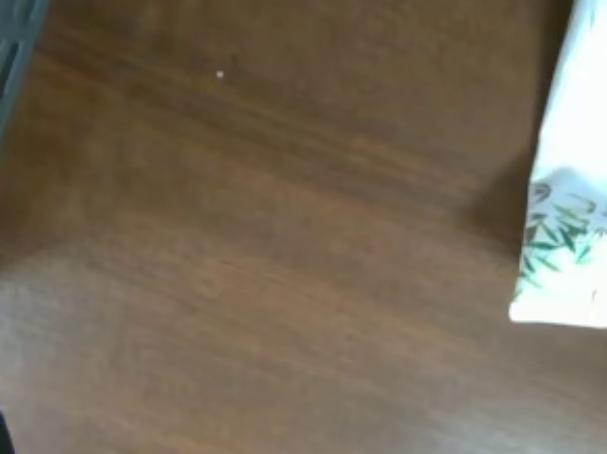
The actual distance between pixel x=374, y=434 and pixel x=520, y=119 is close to 0.196 meters.
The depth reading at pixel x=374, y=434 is 0.391 meters.
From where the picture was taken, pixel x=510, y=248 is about 0.368 meters away.
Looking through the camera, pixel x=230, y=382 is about 0.389 meters away.
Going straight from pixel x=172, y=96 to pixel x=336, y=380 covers 0.180 meters.
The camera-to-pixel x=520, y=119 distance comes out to 0.355 meters.
